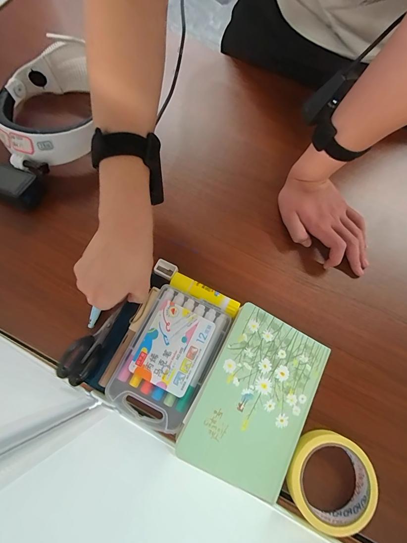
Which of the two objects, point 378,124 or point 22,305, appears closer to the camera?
point 378,124

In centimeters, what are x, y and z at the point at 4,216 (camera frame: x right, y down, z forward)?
(-30.0, -8.3, 43.0)

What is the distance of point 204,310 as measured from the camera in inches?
14.90

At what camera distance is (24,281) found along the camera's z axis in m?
0.411

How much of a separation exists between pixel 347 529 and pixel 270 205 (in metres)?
0.408

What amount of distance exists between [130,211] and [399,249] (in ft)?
1.325

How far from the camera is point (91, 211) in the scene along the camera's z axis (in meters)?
0.449

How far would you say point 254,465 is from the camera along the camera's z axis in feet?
1.054

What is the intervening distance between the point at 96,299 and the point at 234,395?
0.623 feet

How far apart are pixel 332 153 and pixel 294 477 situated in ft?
1.275

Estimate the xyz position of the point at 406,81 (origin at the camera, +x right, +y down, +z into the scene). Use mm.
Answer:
(182, -170, 257)

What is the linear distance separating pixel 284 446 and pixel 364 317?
20.5cm

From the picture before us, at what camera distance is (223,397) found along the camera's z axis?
326mm

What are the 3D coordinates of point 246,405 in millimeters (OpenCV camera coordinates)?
(50, 156, 332)

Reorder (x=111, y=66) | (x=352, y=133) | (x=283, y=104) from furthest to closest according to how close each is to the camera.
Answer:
(x=283, y=104), (x=352, y=133), (x=111, y=66)

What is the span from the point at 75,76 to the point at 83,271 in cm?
39.3

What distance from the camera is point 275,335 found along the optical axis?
35.6cm

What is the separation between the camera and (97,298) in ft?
1.004

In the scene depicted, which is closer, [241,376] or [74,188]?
[241,376]

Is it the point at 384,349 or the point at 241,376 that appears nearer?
the point at 241,376

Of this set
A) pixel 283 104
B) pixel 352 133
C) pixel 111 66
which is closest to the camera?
pixel 111 66

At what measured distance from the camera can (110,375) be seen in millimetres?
351

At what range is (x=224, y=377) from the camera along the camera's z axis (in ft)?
1.084
